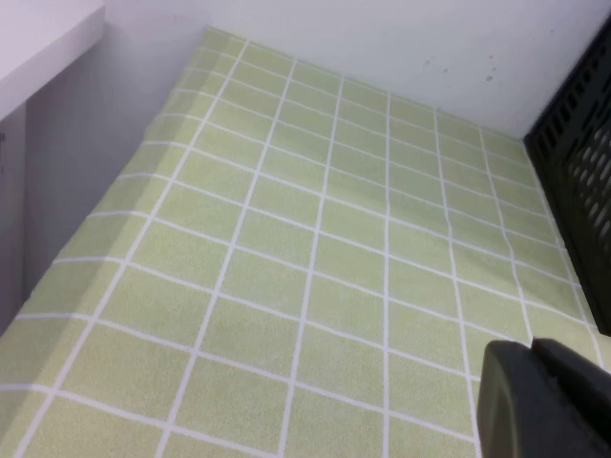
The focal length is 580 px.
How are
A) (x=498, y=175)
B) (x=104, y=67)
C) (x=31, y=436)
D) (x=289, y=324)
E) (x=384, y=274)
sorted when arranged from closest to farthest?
(x=31, y=436) → (x=289, y=324) → (x=384, y=274) → (x=498, y=175) → (x=104, y=67)

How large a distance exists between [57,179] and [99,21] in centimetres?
22.0

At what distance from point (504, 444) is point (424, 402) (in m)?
0.21

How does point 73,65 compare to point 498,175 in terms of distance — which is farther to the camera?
point 73,65

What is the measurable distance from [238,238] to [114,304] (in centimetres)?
9.1

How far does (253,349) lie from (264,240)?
8.5 cm

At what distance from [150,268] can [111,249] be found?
0.078 feet

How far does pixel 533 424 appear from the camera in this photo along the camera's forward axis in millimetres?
83

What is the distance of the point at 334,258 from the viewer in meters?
0.37

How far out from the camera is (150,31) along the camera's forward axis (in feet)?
1.87

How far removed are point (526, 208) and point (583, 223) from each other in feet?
0.16

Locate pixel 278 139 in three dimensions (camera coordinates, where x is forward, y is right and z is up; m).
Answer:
(0.454, -0.022, 0.075)

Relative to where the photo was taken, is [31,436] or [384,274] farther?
[384,274]

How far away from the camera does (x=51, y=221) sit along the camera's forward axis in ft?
2.40

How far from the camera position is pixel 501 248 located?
43.9cm

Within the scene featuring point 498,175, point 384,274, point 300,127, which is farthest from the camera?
point 498,175

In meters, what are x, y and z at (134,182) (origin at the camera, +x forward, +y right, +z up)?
(0.363, -0.107, 0.033)

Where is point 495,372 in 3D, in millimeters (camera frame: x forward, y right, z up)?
(107, 35, -25)

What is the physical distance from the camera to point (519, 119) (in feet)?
1.98

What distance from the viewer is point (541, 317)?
1.282 feet

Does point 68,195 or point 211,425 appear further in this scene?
point 68,195

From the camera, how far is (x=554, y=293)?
1.366 feet

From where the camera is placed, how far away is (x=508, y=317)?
379 millimetres
